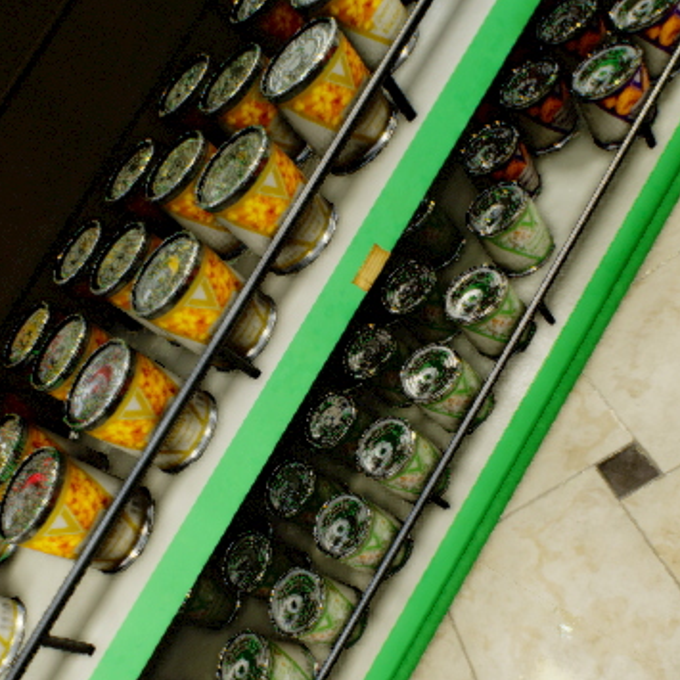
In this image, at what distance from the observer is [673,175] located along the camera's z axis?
1456mm

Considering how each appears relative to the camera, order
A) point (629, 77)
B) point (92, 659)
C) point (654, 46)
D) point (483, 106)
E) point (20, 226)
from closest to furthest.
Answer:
point (92, 659) → point (20, 226) → point (629, 77) → point (654, 46) → point (483, 106)

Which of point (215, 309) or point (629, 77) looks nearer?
point (215, 309)

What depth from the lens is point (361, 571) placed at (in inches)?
51.9

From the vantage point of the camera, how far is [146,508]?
88 cm

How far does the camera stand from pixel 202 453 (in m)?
0.89

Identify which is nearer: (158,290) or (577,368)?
(158,290)

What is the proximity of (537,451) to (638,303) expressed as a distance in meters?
0.41

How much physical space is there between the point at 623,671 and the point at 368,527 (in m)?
0.52

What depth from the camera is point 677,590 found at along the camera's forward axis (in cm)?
109

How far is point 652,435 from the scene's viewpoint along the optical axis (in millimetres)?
1268

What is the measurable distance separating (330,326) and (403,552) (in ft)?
1.95

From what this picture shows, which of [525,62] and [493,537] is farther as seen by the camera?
[525,62]

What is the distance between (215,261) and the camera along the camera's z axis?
0.88m

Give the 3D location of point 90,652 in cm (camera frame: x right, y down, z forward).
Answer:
(-35, 45, 80)

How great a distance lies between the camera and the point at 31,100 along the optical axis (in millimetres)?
1162

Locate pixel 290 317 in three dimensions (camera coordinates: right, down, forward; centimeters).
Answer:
(-8, -3, 93)

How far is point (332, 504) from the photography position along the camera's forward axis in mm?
1255

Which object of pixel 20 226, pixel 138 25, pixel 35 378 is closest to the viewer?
pixel 35 378

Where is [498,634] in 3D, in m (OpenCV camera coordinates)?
(0.33, 0.62, 1.22)

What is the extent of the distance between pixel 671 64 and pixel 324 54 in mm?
922

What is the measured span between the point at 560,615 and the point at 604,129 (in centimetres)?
107

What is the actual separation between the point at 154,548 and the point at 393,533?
55 cm
